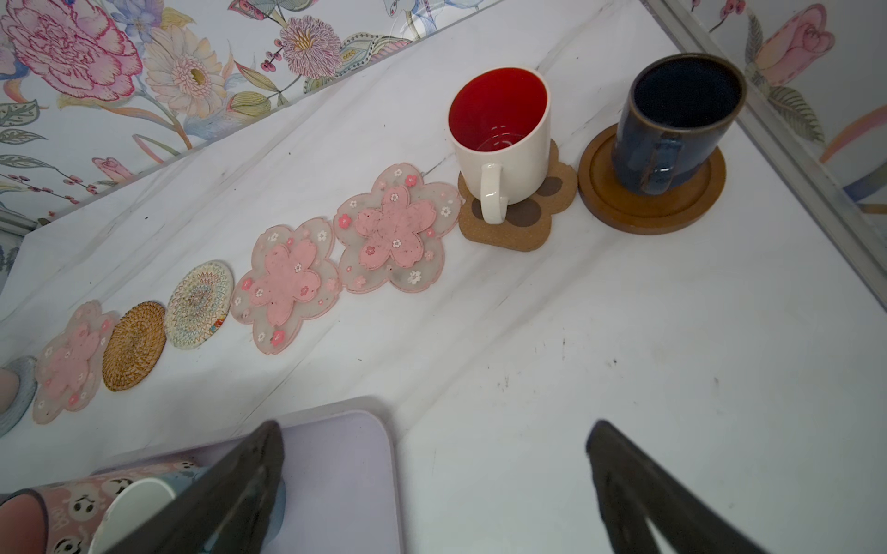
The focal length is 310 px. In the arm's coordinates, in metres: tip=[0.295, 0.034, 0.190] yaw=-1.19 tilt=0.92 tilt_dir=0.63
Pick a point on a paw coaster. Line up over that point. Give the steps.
Paw coaster: pixel (519, 216)
Where the gripper would land: (497, 418)
Offset right in the picture ≈ 0.036 m
Offset up in the picture ≈ 0.165 m
Picture right, in the arm's axes = (cos(yaw), sin(yaw)) = (cos(-1.19), sin(-1.19)) = (0.372, -0.928)
Picture up, in the arm's axes = (-sin(yaw), cos(yaw)) = (0.928, 0.372)
Move = offset right × picture right + offset up × picture up = 0.036 × (0.372, -0.928) + 0.165 × (0.928, 0.372) = (0.167, 0.028) m
Goal = tip + move = (0.295, 0.034) + (0.167, 0.028) = (0.462, 0.062) m
Length of the move = √(0.167² + 0.028²) = 0.169 m
Lined up before the move (within 0.02 m)? 0.169 ≥ 0.02, so no
